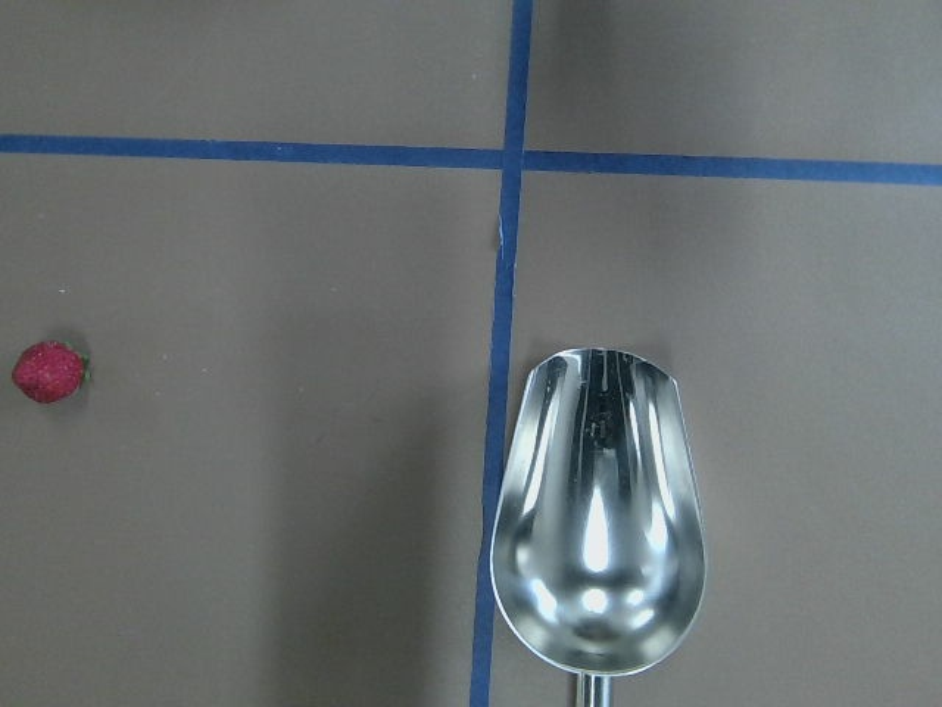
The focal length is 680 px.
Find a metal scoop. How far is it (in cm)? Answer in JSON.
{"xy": [595, 507], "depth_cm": 32.3}
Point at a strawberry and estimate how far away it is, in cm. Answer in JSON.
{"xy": [50, 373], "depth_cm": 34.6}
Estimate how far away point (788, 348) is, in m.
0.338
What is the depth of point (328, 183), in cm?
35.6
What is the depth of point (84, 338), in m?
0.370
